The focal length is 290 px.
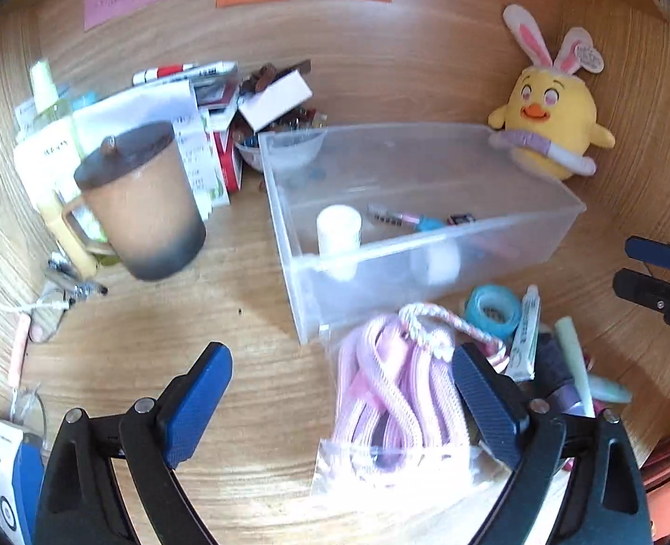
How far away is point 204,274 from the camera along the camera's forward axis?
226mm

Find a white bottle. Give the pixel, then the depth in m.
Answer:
(339, 235), 0.180 m

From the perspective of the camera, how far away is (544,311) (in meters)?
0.197

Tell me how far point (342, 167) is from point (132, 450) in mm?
283

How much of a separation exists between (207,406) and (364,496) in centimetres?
9.5

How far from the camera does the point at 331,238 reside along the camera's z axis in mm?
181

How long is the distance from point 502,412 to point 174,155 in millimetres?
236

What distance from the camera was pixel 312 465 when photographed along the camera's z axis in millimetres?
135

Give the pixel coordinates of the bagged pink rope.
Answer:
(399, 399)

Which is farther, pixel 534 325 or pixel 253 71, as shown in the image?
pixel 253 71

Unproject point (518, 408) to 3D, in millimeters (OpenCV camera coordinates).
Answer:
(51, 39, 63)

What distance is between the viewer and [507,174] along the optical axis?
10.40 inches

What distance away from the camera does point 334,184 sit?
29.9 cm

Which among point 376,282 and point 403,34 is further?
point 403,34

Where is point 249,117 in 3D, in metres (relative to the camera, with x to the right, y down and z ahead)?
(-0.087, -0.155, 0.252)

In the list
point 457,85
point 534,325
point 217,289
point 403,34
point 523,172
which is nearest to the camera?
point 534,325

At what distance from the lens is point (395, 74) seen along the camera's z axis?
31.3cm

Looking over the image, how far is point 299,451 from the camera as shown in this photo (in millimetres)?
141

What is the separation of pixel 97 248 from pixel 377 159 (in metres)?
0.290
